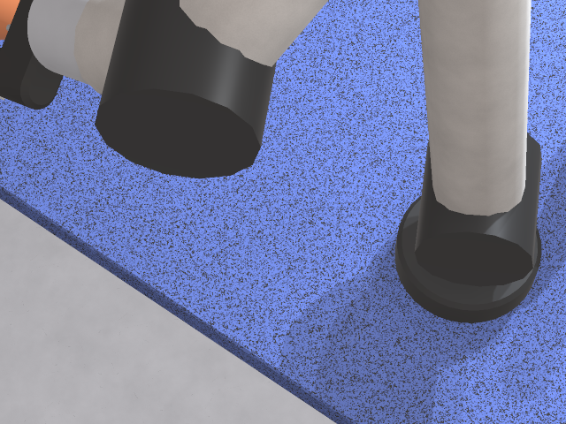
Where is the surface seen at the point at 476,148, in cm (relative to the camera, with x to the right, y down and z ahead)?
(14.2, -4.7, 107.1)

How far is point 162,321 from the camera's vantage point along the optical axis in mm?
2121

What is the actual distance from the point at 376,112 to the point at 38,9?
0.526m

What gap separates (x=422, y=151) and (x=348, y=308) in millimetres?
178

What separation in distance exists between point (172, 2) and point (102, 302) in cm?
134.8

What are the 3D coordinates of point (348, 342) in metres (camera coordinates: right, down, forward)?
(0.057, 0.114, 1.273)

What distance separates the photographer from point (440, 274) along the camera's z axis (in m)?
1.225

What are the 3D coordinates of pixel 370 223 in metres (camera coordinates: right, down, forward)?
(0.080, 0.011, 1.329)

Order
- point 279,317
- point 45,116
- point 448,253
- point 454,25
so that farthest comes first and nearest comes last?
point 45,116, point 279,317, point 448,253, point 454,25

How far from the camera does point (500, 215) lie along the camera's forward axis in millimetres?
1161

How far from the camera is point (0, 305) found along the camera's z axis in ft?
6.997

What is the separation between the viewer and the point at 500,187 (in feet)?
3.698

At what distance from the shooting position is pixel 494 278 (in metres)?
1.217

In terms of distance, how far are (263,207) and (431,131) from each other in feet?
0.918

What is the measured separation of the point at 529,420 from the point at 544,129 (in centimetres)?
29.3

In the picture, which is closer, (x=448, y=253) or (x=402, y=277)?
(x=448, y=253)

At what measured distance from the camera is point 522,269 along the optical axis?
3.923 feet

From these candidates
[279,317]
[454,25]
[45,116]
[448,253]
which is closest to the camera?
[454,25]

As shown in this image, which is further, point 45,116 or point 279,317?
point 45,116

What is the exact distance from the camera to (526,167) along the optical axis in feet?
3.918

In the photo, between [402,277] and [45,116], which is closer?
[402,277]

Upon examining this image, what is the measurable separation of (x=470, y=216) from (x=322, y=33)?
34.3 cm

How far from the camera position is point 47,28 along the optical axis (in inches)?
35.90
